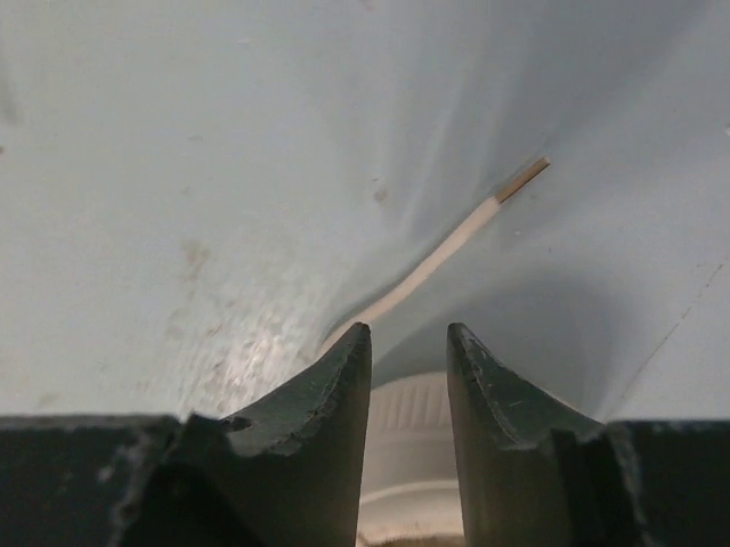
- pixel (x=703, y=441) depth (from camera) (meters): 0.031
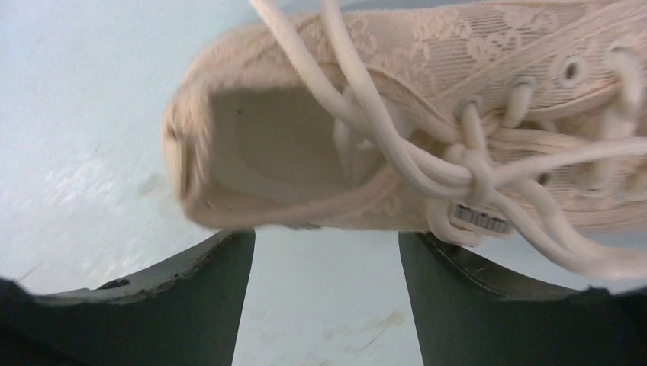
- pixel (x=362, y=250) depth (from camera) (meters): 0.178
